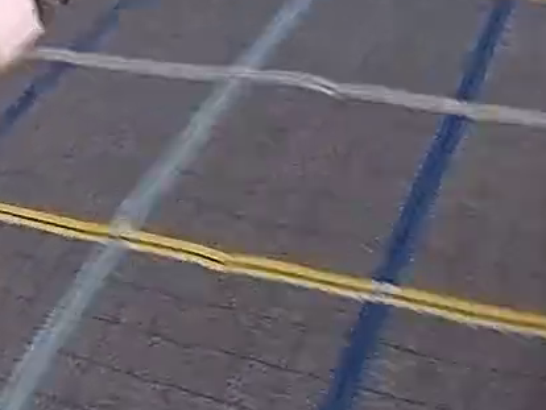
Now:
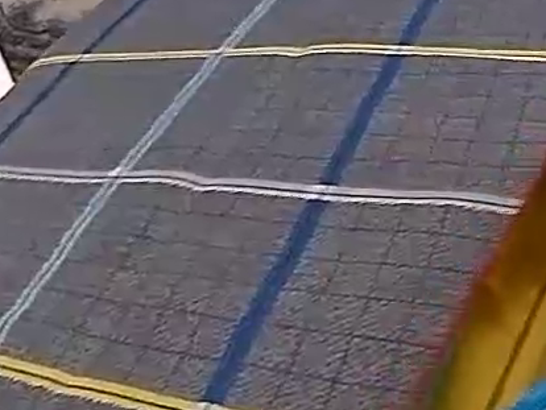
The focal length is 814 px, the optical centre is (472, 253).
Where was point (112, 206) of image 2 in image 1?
[241, 101]
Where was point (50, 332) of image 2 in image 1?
[193, 212]
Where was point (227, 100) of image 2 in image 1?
[343, 17]
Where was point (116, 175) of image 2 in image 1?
[239, 73]
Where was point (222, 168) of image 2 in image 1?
[352, 76]
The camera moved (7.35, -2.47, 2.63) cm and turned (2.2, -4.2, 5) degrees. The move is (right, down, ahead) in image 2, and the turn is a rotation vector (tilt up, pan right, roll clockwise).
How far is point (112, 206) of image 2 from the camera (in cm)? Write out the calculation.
Match in image 1: (241, 101)
Lens distortion: too large to triangulate
Depth ≈ 32.4 cm
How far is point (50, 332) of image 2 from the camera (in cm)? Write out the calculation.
Match in image 1: (193, 212)
Lens distortion: too large to triangulate
Depth ≈ 27.1 cm
